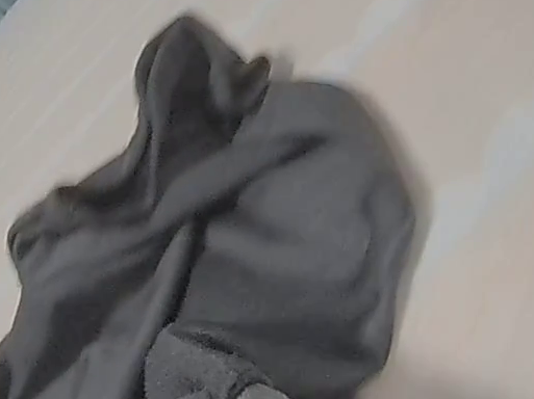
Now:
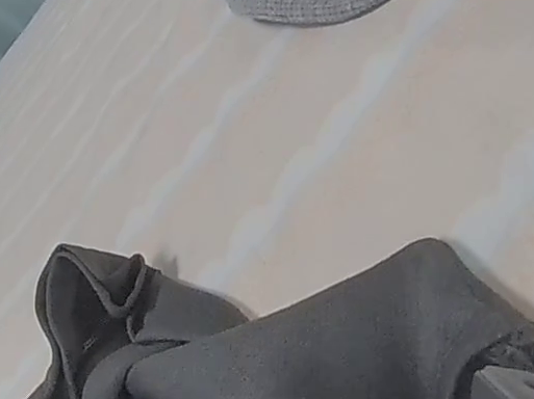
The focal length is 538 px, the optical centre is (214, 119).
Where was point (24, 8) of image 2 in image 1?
out of view
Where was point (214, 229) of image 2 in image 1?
[340, 15]
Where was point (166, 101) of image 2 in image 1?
out of view
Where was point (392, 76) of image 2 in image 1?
out of view
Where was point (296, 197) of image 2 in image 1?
out of view
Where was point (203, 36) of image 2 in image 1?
out of view
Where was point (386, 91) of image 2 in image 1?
out of view
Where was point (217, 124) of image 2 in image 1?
out of view
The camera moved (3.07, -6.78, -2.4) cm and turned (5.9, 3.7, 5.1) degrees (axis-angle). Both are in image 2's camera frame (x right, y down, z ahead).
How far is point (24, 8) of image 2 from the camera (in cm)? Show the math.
Same point in image 1: out of view, so can't triangulate
Depth by eye ≈ 139.2 cm
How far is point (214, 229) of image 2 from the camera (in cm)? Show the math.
Same point in image 1: (340, 15)
Lens distortion: small
With the camera's turn undone = (340, 15) rotated by (-5.9, -3.7, -5.1) degrees = (295, 63)
Parallax in y = 63 - 229 = -166 px
Pixels from centre = 63 - 119 = -56 px
Depth = (focal length * move down - pixels from centre * move ahead) / parallax = (538 * (-6.78) - (-56) * (-2.4)) / (-166) = (-3647.64 - 134.4) / (-166) = -3782.04 / (-166) = 22.8 cm
